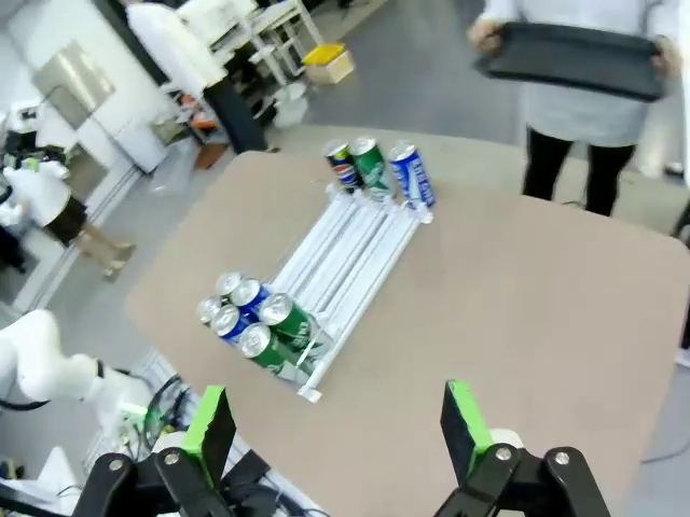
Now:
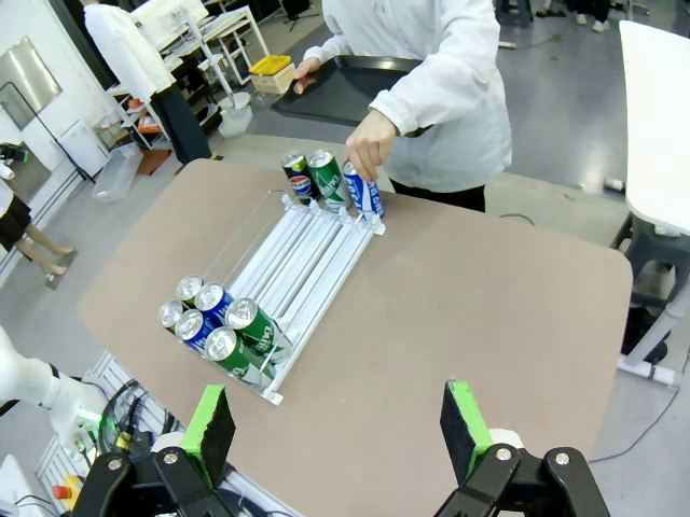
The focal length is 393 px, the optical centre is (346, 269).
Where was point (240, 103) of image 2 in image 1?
[295, 94]
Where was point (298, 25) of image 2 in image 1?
[351, 12]
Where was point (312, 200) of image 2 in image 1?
[356, 189]
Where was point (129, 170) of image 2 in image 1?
[186, 165]
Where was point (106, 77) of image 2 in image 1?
[158, 74]
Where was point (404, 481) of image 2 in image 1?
[439, 489]
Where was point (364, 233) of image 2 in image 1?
[410, 222]
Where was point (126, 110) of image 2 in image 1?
[180, 106]
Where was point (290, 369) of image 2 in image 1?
[329, 366]
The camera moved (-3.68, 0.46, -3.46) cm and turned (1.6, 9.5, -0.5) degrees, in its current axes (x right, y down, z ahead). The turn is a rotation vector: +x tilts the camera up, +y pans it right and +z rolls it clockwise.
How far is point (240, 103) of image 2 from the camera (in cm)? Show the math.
In image 1: (295, 94)
Lens distortion: too large to triangulate
Depth: about 305.1 cm
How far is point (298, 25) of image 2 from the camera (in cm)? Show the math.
In image 1: (351, 12)
Lens distortion: too large to triangulate
Depth: about 424.2 cm
